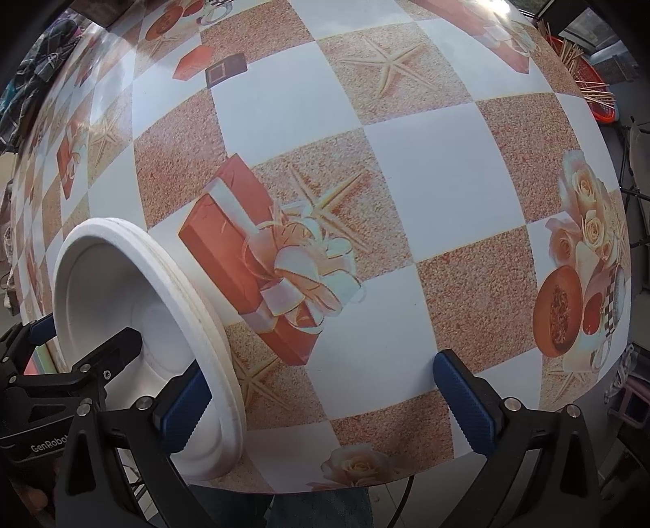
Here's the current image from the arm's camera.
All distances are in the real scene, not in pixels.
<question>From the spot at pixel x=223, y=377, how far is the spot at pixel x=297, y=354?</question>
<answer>Around 57 mm.</answer>
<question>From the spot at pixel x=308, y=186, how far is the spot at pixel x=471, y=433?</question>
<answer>Around 127 mm.</answer>
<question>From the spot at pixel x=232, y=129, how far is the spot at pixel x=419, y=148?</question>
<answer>Around 100 mm.</answer>
